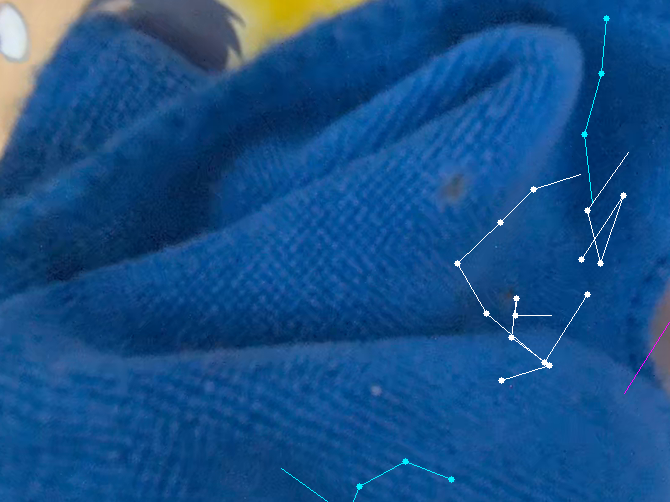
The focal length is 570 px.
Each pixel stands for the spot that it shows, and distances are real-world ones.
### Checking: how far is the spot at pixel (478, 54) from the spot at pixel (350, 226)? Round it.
3 cm.

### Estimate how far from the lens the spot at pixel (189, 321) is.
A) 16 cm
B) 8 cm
B)

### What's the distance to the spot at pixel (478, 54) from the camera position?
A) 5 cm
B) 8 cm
B)

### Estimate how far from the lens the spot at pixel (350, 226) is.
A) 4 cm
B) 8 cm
B)

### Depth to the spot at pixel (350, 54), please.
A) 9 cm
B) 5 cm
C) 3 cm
A)

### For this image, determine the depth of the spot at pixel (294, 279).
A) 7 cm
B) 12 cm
A)

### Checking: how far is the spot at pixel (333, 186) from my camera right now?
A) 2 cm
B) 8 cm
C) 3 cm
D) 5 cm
B)

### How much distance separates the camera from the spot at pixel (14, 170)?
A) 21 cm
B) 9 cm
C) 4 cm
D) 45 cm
B)

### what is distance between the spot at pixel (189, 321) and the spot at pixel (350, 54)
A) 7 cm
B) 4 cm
B)

